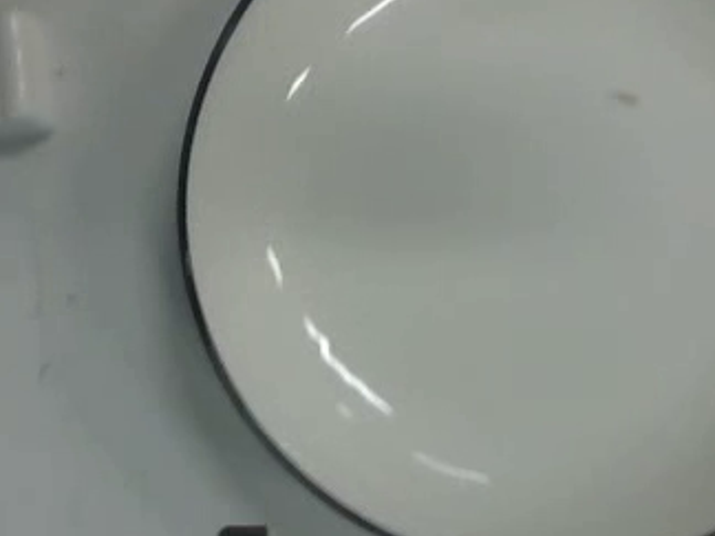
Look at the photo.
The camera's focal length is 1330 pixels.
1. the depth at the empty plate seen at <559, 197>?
That's 34.8 cm.
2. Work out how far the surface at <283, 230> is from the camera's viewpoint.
Roughly 35.2 cm.
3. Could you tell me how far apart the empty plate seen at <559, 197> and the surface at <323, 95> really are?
roughly 6.7 cm
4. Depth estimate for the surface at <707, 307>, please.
I'd estimate 34.2 cm.
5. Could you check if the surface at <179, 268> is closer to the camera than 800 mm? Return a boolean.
true
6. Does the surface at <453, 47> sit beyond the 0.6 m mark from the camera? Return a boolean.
false
